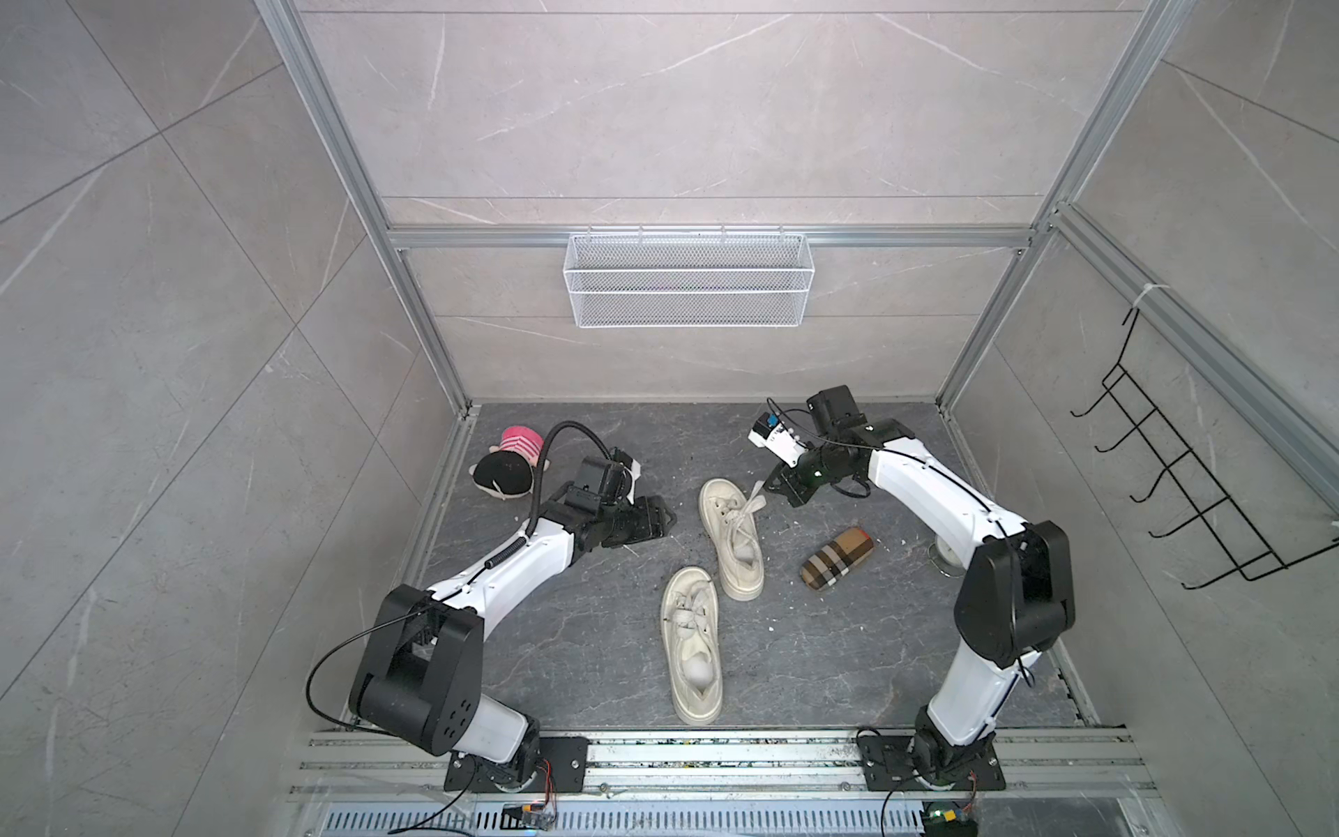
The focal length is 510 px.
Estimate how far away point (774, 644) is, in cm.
87.1
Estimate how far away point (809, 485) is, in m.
0.80
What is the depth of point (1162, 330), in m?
0.69
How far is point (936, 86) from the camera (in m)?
0.77
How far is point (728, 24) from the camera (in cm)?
70.7
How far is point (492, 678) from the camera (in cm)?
83.5
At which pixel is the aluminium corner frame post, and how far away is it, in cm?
(1160, 19), 69.3 cm
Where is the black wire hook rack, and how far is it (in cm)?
(1253, 558), 59.3 cm
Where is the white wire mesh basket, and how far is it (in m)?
(604, 289), 0.956 m
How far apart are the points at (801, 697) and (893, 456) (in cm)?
44.5
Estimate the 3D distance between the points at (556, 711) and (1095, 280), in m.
1.12
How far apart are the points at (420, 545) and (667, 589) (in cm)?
52.1
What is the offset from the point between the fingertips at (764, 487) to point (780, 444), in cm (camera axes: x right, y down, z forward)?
1.2, -7.5, -8.3
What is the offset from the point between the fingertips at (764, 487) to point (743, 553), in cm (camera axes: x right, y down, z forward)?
-3.3, 12.3, 2.9
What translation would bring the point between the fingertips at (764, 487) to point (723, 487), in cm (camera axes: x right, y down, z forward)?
-6.1, 1.1, 13.4
